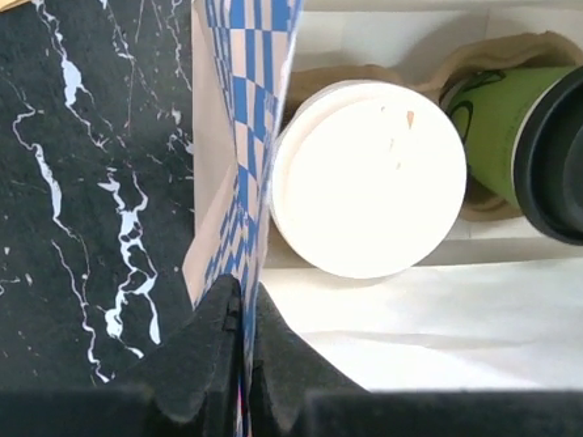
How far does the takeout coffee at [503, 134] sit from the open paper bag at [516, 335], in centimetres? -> roughly 10.5 centimetres
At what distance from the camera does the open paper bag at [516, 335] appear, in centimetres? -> Its depth is about 30.2 centimetres.
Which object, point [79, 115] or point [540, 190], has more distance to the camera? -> Point [79, 115] is the more distant one.
